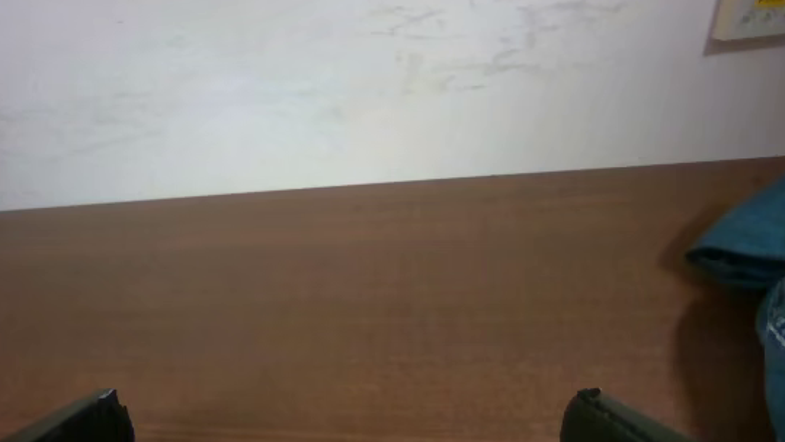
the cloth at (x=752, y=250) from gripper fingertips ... 37.8 cm
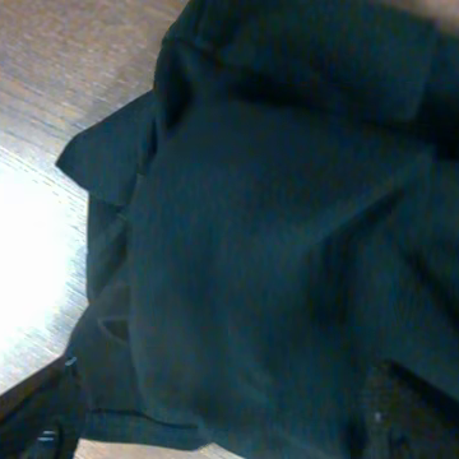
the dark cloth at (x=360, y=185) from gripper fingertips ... 9.7 cm
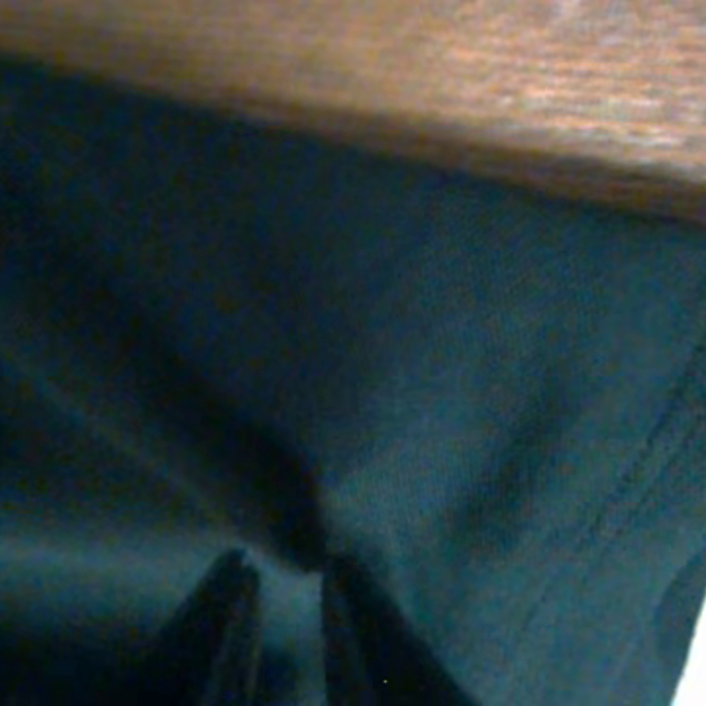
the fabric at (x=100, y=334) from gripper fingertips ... 5.4 cm
